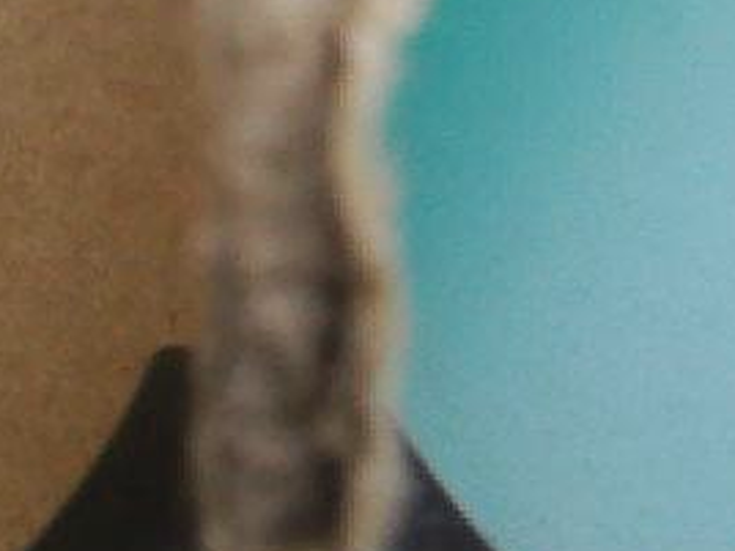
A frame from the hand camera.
- Is the separation between the point at (x=467, y=261) and the camera under 1000 millimeters? Answer yes or no.
- Yes.
- Any idea how far the point at (x=448, y=72) is from the point at (x=475, y=478)? Reply in plain English.
- The vector from the point at (x=448, y=72) to the point at (x=475, y=478) has a length of 160 millimeters.
- Is it more than 230 millimeters from the camera to the point at (x=684, y=333)? Answer yes or no.
- Yes.
- Estimate the distance from the camera to the point at (x=475, y=478). Reply in plain English.
- The camera sees the point at (x=475, y=478) at a depth of 469 millimeters.
- Give me the range from the camera to the point at (x=615, y=245). Reply in plain English.
- From the viewpoint of this photo, the point at (x=615, y=245) is 502 millimeters away.
- What's the range from the camera to the point at (x=599, y=212)? Reply in plain English.
- The point at (x=599, y=212) sits 507 millimeters from the camera.
- From where this photo was taken, how far away is the point at (x=717, y=344)? Reply in plain English.
- From where the picture was taken, the point at (x=717, y=344) is about 485 millimeters away.
- In this picture, how far from the camera is the point at (x=448, y=72)? Reply in plain English.
- The point at (x=448, y=72) sits 535 millimeters from the camera.
